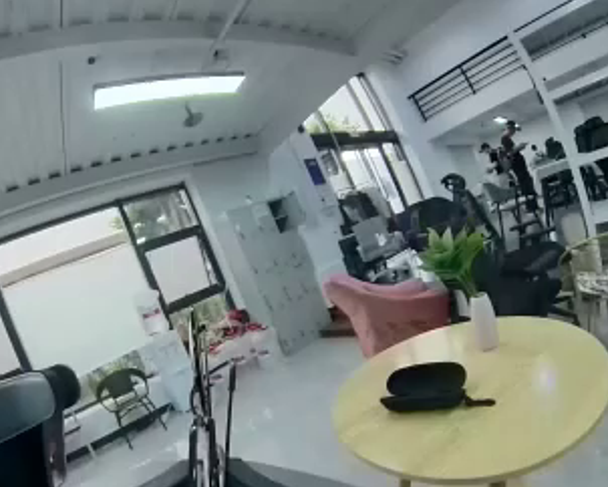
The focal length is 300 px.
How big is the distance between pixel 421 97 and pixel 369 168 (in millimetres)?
3045

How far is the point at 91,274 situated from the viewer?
2.916 m

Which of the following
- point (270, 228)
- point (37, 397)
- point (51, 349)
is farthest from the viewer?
point (270, 228)

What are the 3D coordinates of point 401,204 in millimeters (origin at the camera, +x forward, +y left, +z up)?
(7102, -2161, 890)

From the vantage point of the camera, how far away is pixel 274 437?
1835 mm

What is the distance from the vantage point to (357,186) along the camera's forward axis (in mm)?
6226

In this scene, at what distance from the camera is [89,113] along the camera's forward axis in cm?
217.2

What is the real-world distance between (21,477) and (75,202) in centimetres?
365.5

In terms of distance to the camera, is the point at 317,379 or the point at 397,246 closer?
the point at 317,379

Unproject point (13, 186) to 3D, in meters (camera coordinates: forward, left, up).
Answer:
(2.232, 2.822, 0.768)

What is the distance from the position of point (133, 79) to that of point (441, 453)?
94.79 inches

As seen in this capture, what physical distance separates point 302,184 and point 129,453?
431.1cm

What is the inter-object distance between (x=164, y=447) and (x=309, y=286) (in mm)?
2556

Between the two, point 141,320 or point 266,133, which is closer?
point 141,320

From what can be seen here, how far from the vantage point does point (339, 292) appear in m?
1.968

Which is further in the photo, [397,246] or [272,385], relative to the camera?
[397,246]

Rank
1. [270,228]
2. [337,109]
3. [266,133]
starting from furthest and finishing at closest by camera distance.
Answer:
1. [337,109]
2. [266,133]
3. [270,228]

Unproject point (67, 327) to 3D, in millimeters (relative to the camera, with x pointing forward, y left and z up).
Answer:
(2557, 2534, -826)

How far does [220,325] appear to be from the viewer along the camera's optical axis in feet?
12.019

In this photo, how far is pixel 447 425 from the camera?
1.583ft

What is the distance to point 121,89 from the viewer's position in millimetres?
1760

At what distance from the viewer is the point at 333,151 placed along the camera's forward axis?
6.089 meters

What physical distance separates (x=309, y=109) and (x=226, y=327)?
113.85 inches
